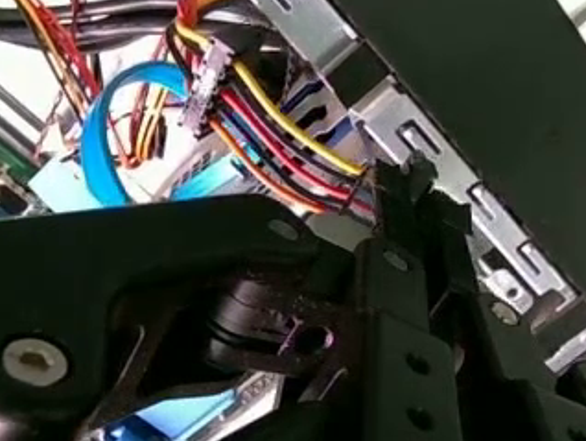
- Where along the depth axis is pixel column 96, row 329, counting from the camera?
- 0.078 m
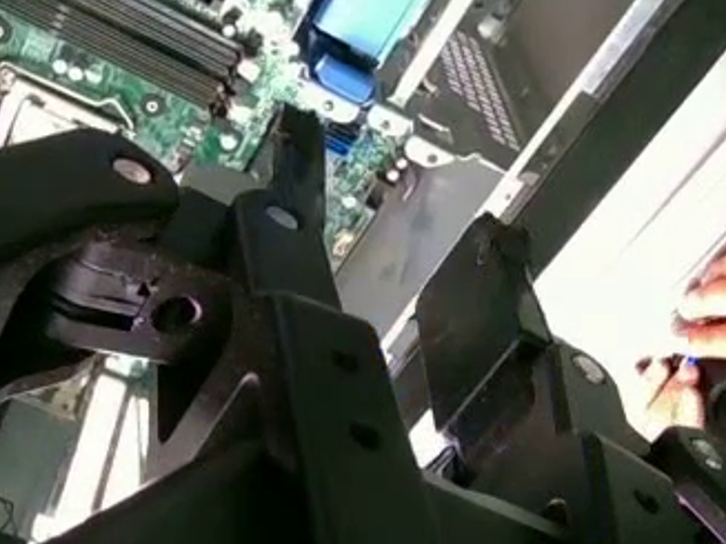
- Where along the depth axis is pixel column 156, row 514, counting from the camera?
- 0.073 m
